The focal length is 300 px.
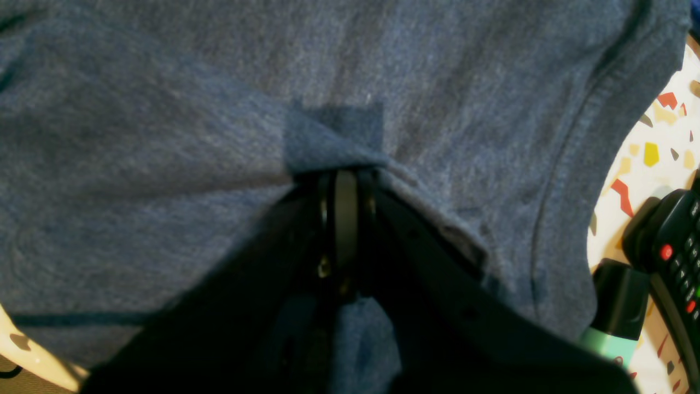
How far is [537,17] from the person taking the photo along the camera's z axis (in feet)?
0.42

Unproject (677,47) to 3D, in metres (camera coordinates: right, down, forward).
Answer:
(0.165, -0.076, 0.148)

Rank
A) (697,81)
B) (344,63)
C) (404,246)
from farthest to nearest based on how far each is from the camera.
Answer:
1. (697,81)
2. (344,63)
3. (404,246)

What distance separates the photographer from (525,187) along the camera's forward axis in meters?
0.13

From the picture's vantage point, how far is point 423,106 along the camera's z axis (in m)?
0.12

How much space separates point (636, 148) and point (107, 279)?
0.777ft

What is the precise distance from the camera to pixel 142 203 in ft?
0.30

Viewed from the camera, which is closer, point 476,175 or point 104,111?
point 104,111

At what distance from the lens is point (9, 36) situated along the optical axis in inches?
3.44

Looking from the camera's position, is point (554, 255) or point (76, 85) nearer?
point (76, 85)

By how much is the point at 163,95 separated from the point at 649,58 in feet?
0.70

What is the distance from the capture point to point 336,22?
110mm

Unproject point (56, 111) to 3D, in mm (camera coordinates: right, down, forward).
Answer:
(-89, -26, 89)

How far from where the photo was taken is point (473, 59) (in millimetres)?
124

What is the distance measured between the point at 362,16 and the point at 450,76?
1.66 inches

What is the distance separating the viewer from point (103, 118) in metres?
0.09

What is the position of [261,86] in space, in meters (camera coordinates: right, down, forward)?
(-0.032, -0.039, 0.106)

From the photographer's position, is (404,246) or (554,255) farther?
(554,255)

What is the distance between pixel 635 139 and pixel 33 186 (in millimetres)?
251

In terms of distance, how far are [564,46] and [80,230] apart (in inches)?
7.83

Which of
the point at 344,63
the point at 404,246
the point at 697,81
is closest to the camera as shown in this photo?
the point at 404,246

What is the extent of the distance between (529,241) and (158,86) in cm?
15.2

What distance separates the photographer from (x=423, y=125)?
12.2 centimetres
